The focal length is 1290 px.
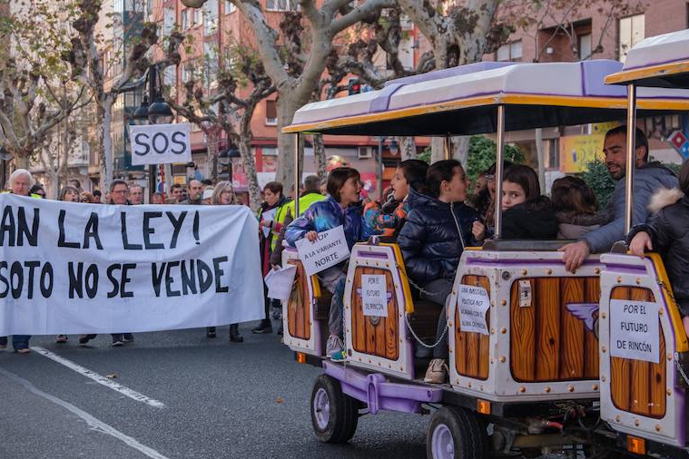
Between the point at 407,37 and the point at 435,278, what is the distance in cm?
2727

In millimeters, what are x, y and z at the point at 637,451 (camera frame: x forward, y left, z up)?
(6203, -1390, -1054)

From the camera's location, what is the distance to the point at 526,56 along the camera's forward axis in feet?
141

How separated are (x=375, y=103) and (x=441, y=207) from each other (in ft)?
3.91

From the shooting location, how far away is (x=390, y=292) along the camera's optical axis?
8315 mm

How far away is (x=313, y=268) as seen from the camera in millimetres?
9458

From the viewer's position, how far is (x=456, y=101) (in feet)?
25.8

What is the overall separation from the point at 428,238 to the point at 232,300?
25.4ft

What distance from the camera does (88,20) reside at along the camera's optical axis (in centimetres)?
3674

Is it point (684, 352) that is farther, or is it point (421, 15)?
point (421, 15)

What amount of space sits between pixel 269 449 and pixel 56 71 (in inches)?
1411

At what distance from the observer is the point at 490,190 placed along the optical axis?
9442 mm

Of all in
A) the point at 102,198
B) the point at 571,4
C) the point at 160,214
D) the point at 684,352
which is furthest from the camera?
the point at 571,4

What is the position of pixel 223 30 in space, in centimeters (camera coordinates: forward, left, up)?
(6174, 577, 952)

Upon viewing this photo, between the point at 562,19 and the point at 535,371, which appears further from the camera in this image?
the point at 562,19

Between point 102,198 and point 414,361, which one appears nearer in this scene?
point 414,361

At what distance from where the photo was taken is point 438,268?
8.28m

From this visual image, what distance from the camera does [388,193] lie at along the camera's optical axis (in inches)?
462

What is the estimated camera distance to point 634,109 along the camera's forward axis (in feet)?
22.7

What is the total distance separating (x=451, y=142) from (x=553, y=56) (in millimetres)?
32547

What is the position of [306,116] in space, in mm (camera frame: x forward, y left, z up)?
(10193, 301, 889)

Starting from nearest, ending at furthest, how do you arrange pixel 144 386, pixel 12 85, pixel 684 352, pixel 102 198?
pixel 684 352 → pixel 144 386 → pixel 102 198 → pixel 12 85

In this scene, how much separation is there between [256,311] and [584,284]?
29.2 ft
